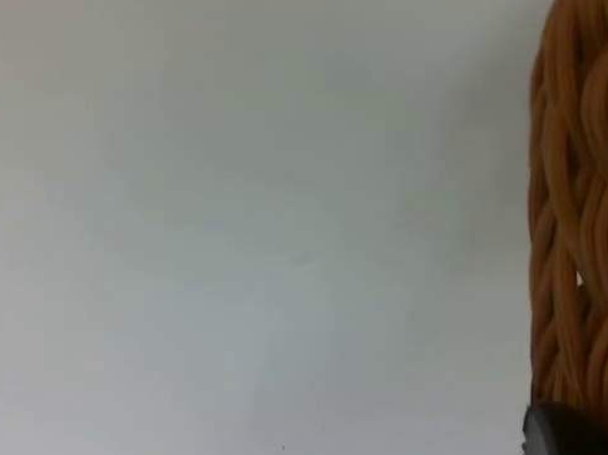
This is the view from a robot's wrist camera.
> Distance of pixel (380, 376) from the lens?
0.334 meters
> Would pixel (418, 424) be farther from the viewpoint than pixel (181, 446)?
Yes
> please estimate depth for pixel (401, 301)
0.338 meters
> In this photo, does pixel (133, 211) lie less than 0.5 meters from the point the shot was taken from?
Yes
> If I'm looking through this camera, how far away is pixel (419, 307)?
0.342 meters
